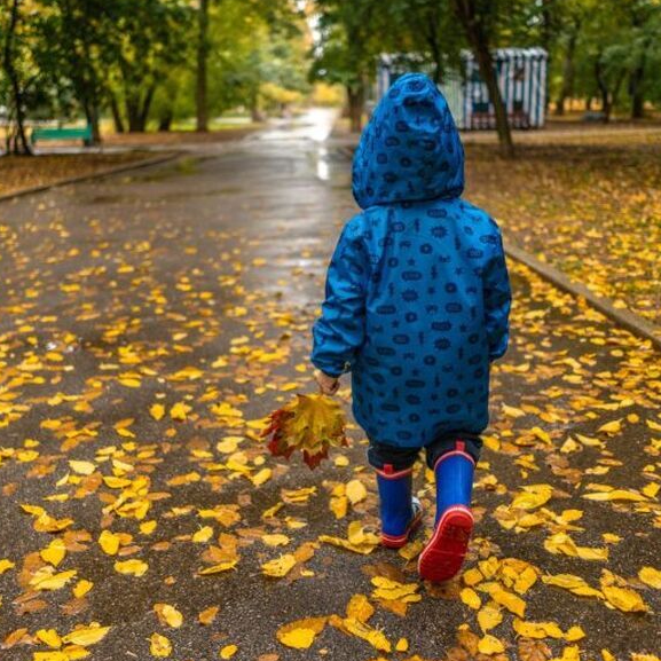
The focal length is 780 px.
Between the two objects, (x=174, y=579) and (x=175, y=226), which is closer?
(x=174, y=579)

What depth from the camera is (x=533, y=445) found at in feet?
13.5

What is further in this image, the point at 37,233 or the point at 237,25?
the point at 237,25

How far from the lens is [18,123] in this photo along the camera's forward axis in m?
23.9

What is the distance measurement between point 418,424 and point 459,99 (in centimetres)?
3720

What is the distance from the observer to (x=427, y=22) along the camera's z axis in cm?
2475

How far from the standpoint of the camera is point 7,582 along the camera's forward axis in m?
2.97

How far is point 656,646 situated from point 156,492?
2228mm

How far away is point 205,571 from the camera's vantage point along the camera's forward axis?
9.91 ft

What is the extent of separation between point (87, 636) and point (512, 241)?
308 inches

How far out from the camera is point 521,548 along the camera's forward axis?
3.14 meters

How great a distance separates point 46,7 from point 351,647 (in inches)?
984

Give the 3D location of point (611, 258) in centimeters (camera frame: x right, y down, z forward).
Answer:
(293, -75, 815)

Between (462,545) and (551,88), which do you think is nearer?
(462,545)

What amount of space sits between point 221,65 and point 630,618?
43.0 meters

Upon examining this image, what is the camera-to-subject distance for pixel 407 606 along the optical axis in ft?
9.08

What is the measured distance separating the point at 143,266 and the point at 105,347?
307 centimetres

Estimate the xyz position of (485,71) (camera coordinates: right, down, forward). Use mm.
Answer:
(3725, -6237, 18793)

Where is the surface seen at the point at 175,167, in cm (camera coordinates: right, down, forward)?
(-437, -459, 2199)

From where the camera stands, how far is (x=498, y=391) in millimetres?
4855

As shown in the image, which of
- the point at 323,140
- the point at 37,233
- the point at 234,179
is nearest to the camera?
the point at 37,233

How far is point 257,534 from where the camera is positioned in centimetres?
330

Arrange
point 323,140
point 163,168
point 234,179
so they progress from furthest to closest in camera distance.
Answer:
point 323,140 > point 163,168 > point 234,179
